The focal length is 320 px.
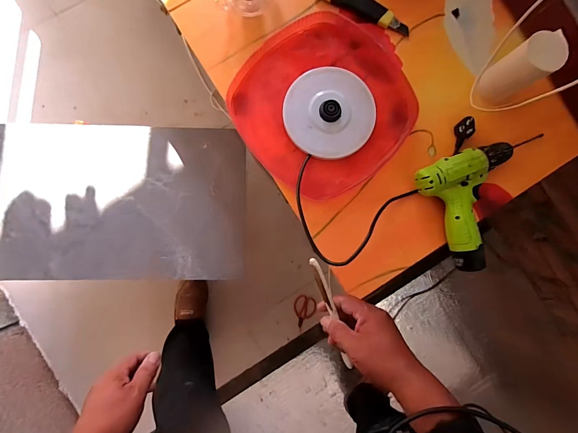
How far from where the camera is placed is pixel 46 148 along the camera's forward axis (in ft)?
2.45

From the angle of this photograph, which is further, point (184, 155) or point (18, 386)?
point (18, 386)

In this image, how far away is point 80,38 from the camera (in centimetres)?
105.2

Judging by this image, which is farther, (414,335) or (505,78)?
(414,335)

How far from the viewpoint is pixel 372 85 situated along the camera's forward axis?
57.3 centimetres

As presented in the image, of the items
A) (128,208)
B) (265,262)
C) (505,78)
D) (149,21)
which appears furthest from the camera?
(149,21)

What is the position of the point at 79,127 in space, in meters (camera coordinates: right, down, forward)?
(-0.492, -0.208, 0.757)

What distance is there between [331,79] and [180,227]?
1.556 feet

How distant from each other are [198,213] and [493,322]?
4.215ft

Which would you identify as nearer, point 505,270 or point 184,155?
point 184,155

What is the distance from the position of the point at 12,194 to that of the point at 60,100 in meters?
0.46

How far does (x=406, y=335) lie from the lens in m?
1.09

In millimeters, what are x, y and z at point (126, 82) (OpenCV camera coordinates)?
(-546, -450, 1083)

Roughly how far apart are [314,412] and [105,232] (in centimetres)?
85.9

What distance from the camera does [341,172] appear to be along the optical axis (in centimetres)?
55.5

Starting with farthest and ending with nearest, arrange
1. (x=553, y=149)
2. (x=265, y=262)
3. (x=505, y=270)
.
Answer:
(x=505, y=270), (x=265, y=262), (x=553, y=149)

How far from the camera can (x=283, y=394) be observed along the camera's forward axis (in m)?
1.08

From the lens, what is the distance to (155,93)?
3.554ft

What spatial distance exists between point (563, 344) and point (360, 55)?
1.18 m

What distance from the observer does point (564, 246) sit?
886 millimetres

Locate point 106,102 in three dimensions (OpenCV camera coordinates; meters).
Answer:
(-0.607, -0.378, 1.075)

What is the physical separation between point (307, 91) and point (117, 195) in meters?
0.50

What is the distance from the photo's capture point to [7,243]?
736 mm
